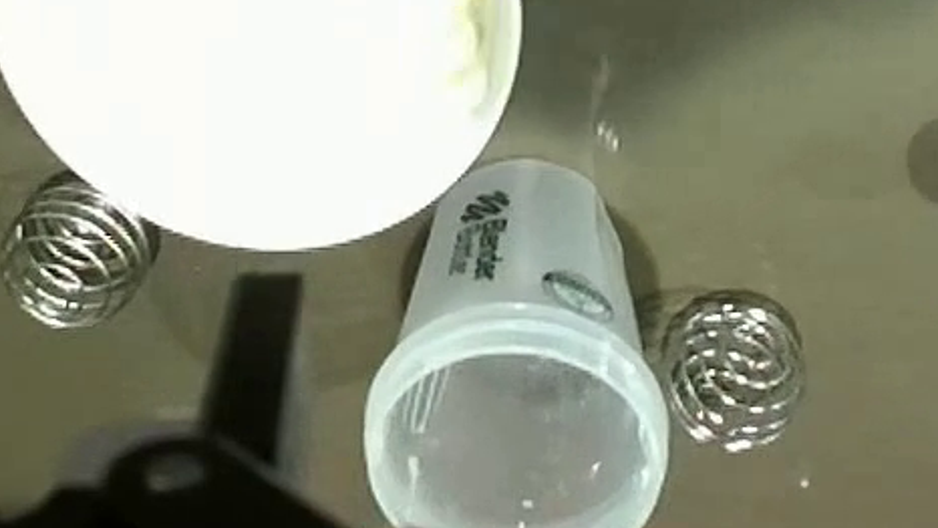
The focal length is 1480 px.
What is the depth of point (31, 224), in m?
0.568
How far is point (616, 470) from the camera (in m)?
0.444
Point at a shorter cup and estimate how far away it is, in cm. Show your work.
Location: (520, 327)
Endpoints: (403, 326), (671, 425)
Size in pixels = √((671 - 403)² + (425 - 326)²) = 286 px
Real size ≈ 8.3 cm
Depth = focal length · real size / size in pixels = 1480 · 8.3 / 286 = 43.0 cm
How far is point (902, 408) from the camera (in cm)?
57.5
